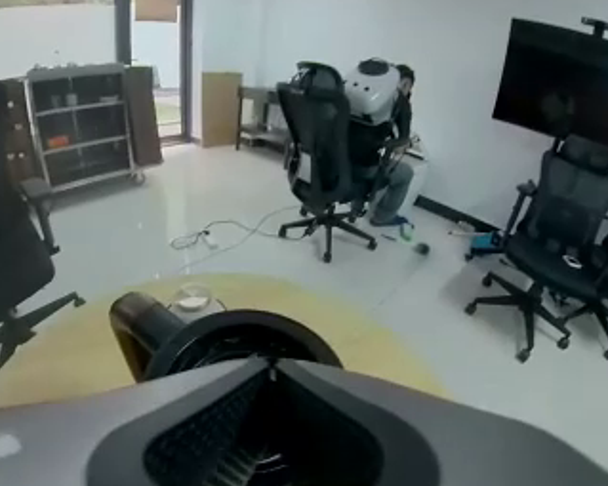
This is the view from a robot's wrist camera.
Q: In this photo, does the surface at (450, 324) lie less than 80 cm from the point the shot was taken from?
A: No.
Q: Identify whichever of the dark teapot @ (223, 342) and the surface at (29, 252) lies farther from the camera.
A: surface at (29, 252)
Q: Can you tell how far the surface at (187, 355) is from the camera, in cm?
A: 13.6
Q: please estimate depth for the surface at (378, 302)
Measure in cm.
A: 156.8
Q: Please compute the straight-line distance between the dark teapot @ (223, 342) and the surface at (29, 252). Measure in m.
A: 1.052
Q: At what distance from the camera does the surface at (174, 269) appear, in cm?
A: 155.6
